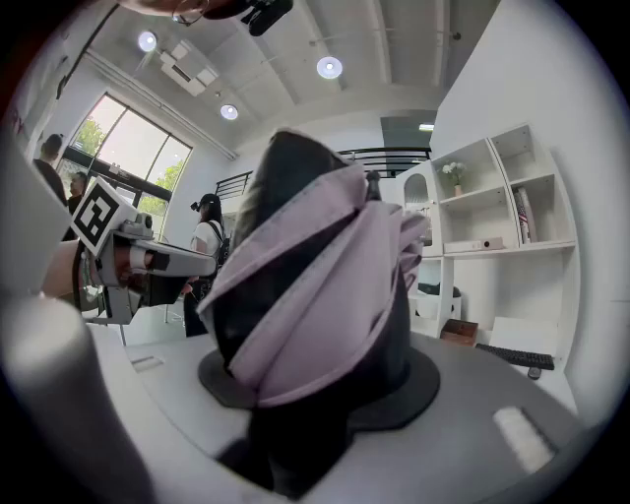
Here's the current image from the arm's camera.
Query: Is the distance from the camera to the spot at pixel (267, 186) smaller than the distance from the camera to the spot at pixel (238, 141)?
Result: yes
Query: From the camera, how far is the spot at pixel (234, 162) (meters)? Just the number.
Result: 4.17
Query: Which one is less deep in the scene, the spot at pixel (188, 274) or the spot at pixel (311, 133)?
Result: spot at pixel (188, 274)
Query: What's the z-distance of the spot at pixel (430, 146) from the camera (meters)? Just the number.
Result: 2.02
